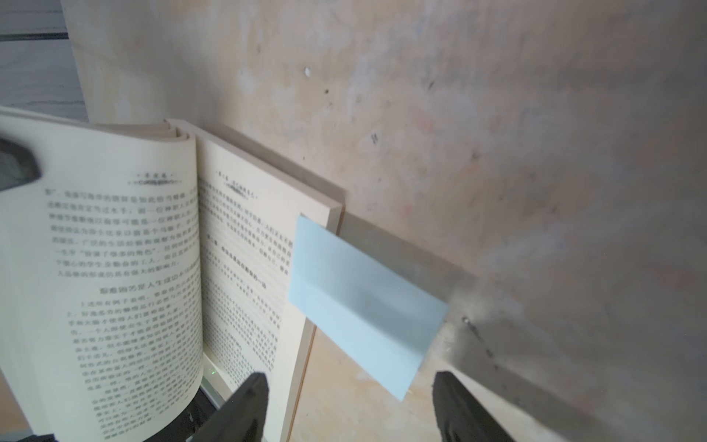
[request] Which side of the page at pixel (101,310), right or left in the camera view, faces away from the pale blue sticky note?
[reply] Left
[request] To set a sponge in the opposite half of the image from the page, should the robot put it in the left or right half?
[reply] Right
